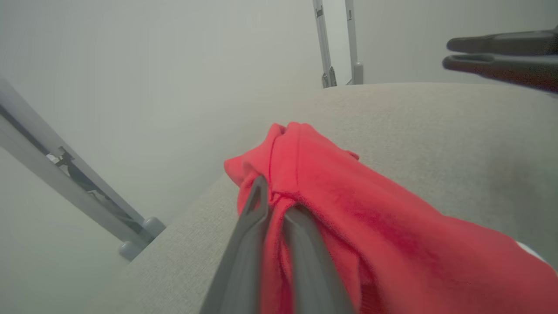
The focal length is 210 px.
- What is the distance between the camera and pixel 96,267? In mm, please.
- Its depth is about 491 millimeters.
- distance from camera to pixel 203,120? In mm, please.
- It's roughly 637 millimeters from the lens.
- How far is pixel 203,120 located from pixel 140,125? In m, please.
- Close to 0.172 meters.
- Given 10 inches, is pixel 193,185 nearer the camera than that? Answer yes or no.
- No
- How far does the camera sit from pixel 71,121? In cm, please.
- Close to 41.7 centimeters.
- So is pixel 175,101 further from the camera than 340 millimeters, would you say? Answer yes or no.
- Yes
